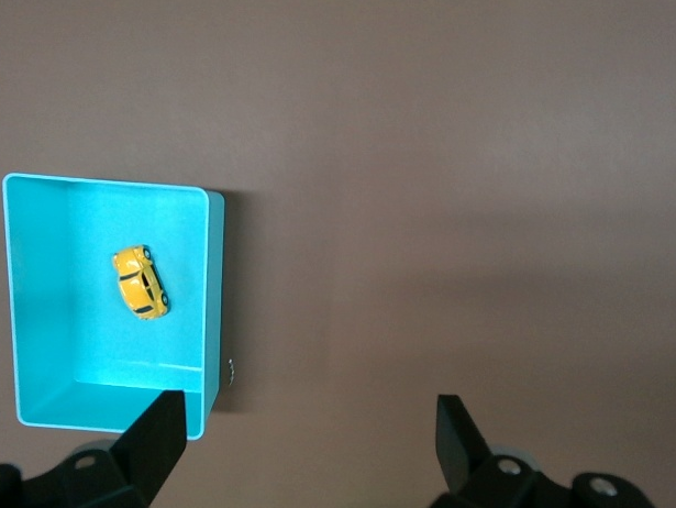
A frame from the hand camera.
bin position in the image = [213, 308]
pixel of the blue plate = not in frame
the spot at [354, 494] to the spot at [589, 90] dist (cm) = 68
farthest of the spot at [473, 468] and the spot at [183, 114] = spot at [183, 114]
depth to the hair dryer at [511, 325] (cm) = not found
